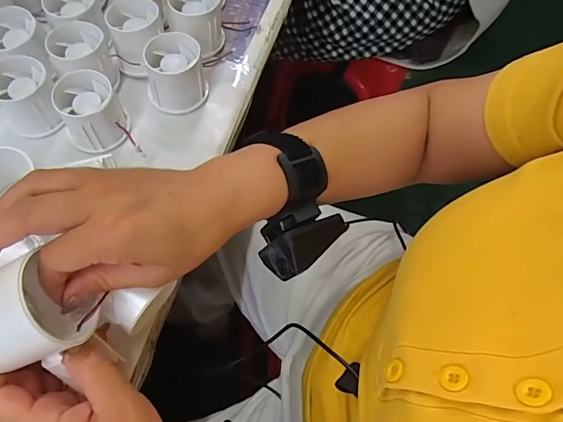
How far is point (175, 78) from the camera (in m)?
0.341
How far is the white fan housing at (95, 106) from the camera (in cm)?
34.8
